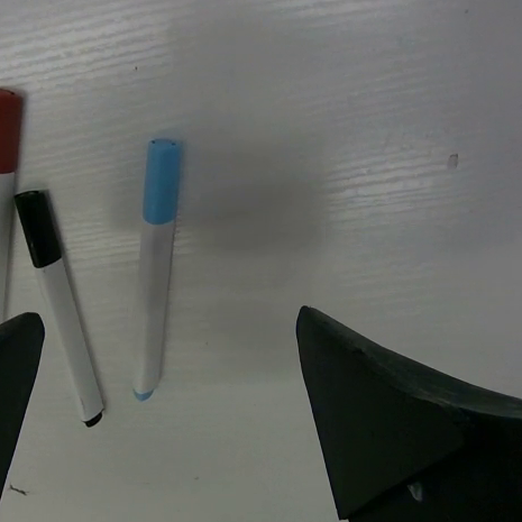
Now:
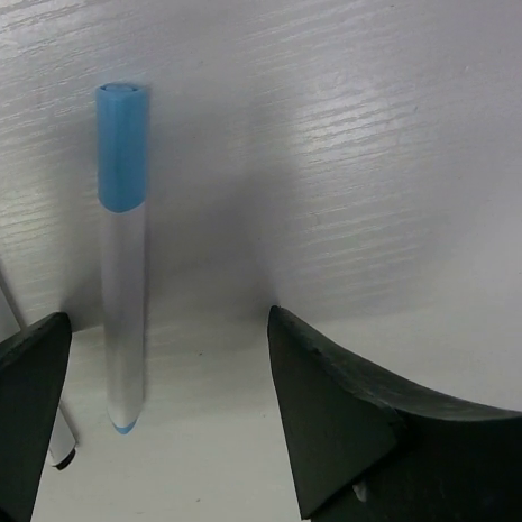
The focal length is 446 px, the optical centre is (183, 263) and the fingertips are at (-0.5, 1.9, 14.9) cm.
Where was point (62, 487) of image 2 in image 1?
[88, 446]
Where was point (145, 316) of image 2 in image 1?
[166, 306]
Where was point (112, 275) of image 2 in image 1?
[145, 270]
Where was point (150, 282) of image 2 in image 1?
[174, 279]
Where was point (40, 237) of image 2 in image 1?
[99, 239]
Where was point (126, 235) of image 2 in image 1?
[157, 241]
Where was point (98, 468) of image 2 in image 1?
[118, 432]
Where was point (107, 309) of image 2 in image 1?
[137, 296]
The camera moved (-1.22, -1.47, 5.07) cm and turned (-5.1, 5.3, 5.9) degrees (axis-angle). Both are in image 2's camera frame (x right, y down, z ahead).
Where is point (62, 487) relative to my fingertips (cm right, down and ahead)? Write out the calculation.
In image 1: (88, 446)
Lens distortion: small
With the camera's turn undone = (88, 446) rotated by (5.1, -5.3, -5.9) degrees = (65, 415)
Disparity in y = 415 − 487 = -72 px
Pixels from centre = 415 − 263 = 152 px
Depth = (focal length × move down − pixels from centre × move ahead) / disparity = (446 × (-1.47) − 152 × 5.07) / (-72) = (-655.62 − 770.64) / (-72) = -1426.26 / (-72) = 19.8 cm
Right of the camera = (x − centre x) × depth / focal length = (62 − 183) × 19.8 / 446 = -5.4 cm
Down from the camera = (y − centre y) × depth / focal length = (487 − 263) × 19.8 / 446 = 9.9 cm
Offset = (right, down, depth) − fingertips = (-5.4, 9.9, 19.8) − (-0.5, 1.9, 14.9) = (-4.9, 8.0, 4.9) cm
Between the fingers? no
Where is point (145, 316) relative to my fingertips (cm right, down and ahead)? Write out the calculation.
In image 1: (166, 306)
Lens distortion: small
With the camera's turn undone = (166, 306) rotated by (5.1, -5.3, -5.9) degrees = (127, 270)
Disparity in y = 270 − 316 = -46 px
Pixels from centre = 270 − 263 = 7 px
Depth = (focal length × move down − pixels from centre × move ahead) / disparity = (446 × (-1.47) − 7 × 5.07) / (-46) = (-655.62 − 35.49) / (-46) = -691.11 / (-46) = 15.0 cm
Right of the camera = (x − centre x) × depth / focal length = (145 − 183) × 15.0 / 446 = -1.3 cm
Down from the camera = (y − centre y) × depth / focal length = (316 − 263) × 15.0 / 446 = 1.8 cm
Offset = (right, down, depth) − fingertips = (-1.3, 1.8, 15.0) − (-0.5, 1.9, 14.9) = (-0.8, -0.1, 0.1) cm
Between the fingers? yes
